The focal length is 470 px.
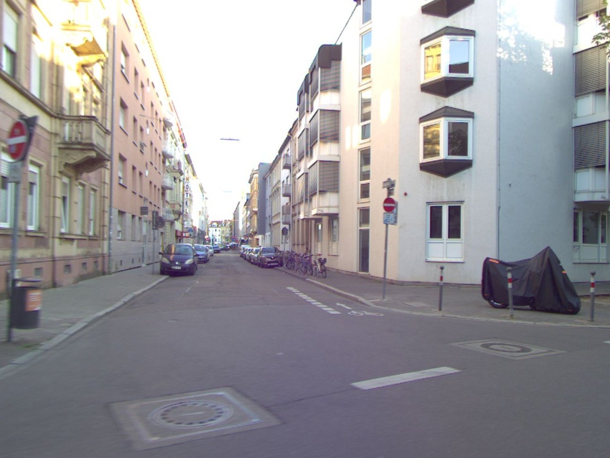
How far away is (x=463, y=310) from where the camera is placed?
11.1 m

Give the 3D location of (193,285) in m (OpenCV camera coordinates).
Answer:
(-3.87, 1.89, 16.24)

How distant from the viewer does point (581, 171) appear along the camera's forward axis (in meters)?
19.3

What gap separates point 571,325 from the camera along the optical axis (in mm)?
9258

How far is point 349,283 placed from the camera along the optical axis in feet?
58.3

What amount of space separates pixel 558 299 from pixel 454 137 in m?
12.6

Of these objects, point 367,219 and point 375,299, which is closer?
point 375,299

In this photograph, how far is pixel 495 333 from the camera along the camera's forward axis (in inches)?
321

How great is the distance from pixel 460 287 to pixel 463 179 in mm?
3984

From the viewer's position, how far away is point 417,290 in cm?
1488

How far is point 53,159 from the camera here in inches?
566

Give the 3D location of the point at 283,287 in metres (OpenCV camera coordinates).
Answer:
(-0.75, 1.95, 16.31)

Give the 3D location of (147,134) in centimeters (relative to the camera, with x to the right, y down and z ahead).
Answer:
(-1105, -637, 3279)

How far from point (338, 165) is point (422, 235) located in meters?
10.1

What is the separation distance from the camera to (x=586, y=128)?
19.1 m

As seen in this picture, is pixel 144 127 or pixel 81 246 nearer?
pixel 81 246

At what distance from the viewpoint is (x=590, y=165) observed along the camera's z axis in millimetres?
19096

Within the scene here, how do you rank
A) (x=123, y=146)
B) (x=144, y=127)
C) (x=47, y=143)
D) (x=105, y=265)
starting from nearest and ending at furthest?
(x=47, y=143) → (x=105, y=265) → (x=123, y=146) → (x=144, y=127)

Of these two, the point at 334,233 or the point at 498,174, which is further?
the point at 334,233

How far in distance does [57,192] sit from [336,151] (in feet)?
53.6

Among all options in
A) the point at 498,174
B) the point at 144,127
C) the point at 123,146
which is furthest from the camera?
the point at 144,127

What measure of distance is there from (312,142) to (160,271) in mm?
11807

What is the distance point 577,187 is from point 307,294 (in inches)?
484
